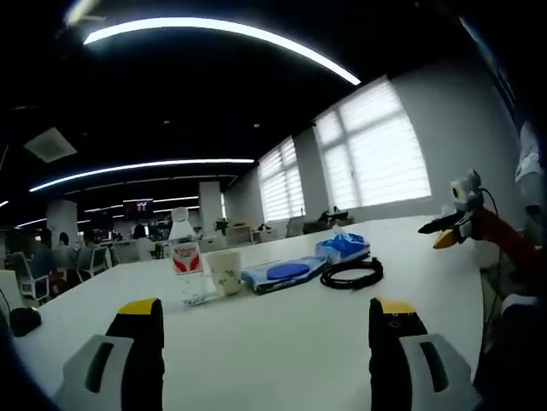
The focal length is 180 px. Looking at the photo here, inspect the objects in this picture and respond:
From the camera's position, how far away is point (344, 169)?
266.9cm

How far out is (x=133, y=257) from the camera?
2.06 m

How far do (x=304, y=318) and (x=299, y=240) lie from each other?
919 millimetres

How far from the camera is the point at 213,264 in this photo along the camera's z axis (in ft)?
1.06

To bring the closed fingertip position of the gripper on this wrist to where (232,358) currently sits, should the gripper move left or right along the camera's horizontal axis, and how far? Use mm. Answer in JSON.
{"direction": "left", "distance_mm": 36}

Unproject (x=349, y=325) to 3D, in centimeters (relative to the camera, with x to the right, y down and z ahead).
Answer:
(9.3, 12.7, 16.9)

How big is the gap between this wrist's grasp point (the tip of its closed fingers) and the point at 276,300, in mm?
186

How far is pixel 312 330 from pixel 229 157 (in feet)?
16.41

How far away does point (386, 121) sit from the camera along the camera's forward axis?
5.880 ft

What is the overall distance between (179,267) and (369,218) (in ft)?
8.46

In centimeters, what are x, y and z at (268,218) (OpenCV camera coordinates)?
(-3.2, 5.8, 521.3)

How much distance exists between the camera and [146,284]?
1.352ft

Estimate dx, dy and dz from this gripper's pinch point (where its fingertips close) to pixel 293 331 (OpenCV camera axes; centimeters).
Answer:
(3.1, 8.5, 5.8)

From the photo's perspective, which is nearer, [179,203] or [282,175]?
[282,175]

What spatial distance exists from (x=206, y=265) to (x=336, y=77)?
9.724ft

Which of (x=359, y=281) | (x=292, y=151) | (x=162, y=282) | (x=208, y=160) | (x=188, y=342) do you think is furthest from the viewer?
(x=208, y=160)

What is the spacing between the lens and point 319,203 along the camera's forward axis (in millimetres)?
3273

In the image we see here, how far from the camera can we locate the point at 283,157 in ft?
13.87

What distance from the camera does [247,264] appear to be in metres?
0.61

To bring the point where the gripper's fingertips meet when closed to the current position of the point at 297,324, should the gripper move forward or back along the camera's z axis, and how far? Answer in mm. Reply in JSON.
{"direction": "forward", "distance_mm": 73}

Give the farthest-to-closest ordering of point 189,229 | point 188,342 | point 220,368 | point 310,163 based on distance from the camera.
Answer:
point 310,163 → point 189,229 → point 188,342 → point 220,368

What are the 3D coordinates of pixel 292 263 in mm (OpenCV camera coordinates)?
(61, 124, 471)

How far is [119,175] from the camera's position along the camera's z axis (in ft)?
12.32

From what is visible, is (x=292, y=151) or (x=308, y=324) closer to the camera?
(x=308, y=324)

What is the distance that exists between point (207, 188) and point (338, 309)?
594.7 centimetres

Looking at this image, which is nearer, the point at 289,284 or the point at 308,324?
the point at 308,324

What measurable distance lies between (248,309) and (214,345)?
0.10m
